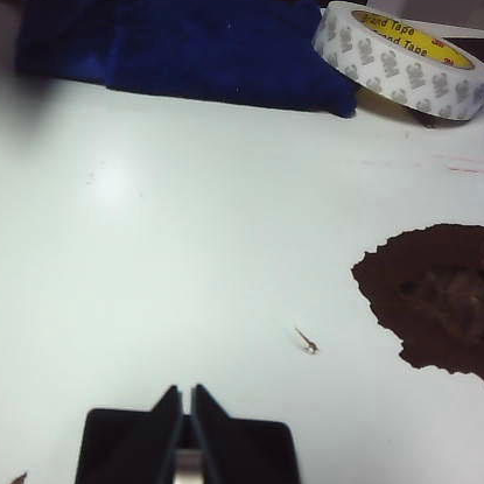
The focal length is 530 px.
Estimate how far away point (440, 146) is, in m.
0.310
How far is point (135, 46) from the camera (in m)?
0.318
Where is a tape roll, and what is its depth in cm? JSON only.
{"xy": [404, 58], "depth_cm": 29.9}
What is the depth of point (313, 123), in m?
0.306
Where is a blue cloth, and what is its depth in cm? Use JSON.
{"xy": [194, 41], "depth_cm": 33.5}
